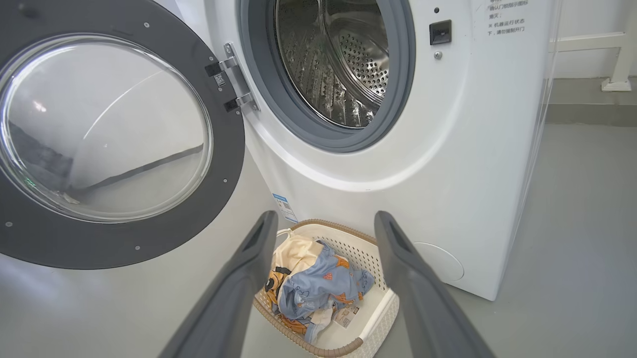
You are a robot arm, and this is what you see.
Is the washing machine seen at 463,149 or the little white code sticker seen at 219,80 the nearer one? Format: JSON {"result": "washing machine"}
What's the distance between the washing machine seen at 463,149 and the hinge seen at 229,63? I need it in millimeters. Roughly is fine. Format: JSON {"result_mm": 435}
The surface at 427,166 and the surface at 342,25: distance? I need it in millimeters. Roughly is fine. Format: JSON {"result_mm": 450}
